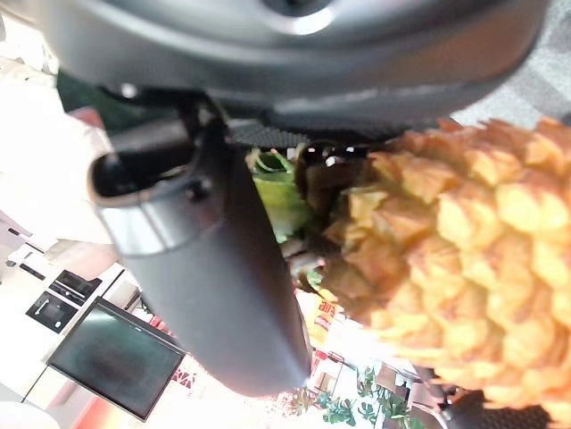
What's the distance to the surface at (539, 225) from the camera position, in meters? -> I'd estimate 0.063 meters.
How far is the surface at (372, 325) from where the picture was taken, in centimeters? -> Looks like 8.4 centimeters.
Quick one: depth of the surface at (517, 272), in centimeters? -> That's 6.6 centimeters.
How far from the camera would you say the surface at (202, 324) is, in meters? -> 0.068 meters or so.
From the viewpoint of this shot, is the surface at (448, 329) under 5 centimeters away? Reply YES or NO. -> NO
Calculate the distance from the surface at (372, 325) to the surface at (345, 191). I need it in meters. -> ~0.044 meters
